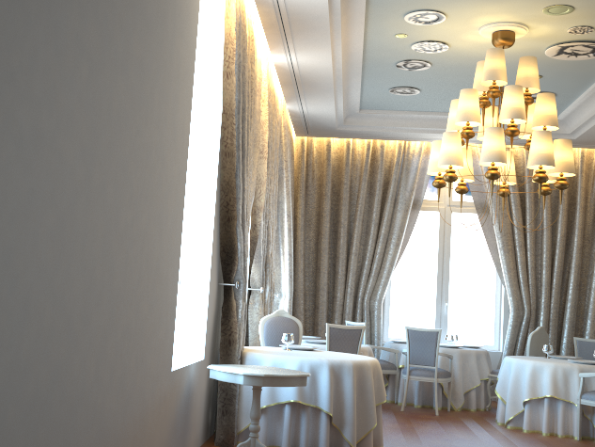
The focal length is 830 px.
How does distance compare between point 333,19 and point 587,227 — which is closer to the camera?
point 333,19

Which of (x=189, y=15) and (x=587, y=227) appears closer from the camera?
(x=189, y=15)

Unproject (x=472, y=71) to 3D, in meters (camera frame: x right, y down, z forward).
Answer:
(2.17, -1.89, 10.58)

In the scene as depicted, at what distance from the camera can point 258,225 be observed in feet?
32.7

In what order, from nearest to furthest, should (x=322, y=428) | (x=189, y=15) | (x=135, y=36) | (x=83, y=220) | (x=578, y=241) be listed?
(x=83, y=220) < (x=135, y=36) < (x=189, y=15) < (x=322, y=428) < (x=578, y=241)

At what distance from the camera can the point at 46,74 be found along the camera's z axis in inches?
126

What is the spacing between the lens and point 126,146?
4407mm

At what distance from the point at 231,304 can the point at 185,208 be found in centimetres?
105

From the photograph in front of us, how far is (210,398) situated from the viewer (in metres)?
7.75

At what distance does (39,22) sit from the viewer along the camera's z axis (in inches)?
122

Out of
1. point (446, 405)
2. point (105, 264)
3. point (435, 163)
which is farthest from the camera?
point (446, 405)

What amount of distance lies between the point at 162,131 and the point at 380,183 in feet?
28.9

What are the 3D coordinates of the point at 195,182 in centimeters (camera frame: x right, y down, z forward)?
(-92, -37, 745)

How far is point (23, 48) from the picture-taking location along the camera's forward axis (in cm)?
295

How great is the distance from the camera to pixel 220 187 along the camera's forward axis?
25.1 feet

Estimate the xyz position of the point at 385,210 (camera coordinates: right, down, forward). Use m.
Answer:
(1.42, -0.22, 13.67)

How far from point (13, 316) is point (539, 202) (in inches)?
465

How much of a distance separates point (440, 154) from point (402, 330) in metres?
12.3

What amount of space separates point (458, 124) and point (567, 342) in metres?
5.88

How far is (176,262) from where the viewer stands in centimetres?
587

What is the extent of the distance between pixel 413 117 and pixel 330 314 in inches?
136

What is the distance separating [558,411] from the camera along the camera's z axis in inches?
393

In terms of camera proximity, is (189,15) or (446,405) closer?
(189,15)
